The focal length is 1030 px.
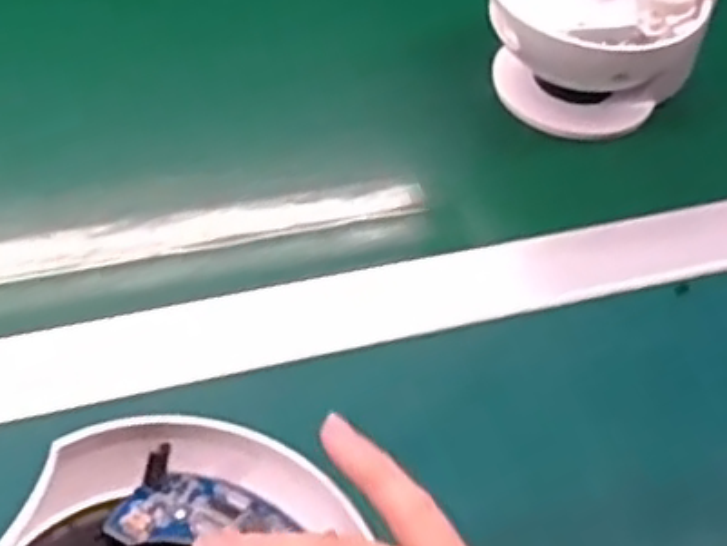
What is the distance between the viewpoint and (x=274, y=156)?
1.258 meters

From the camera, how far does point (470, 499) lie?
1.417ft

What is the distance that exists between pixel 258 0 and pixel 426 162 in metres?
0.266

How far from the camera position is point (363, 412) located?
446 millimetres

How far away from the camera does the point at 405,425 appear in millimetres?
442

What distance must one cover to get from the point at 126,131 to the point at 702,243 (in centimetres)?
80.5

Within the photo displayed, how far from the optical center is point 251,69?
3.959ft

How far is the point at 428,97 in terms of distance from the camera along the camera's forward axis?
1.132 metres

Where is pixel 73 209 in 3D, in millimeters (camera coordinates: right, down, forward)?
(-356, -83, 1269)

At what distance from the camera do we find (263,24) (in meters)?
1.163

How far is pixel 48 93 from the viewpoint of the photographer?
1.222 m

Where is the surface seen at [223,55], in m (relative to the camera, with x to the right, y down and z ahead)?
(-0.166, -0.260, 1.197)

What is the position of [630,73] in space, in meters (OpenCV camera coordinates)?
(0.140, -0.106, 0.530)

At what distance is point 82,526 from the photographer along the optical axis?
318 mm
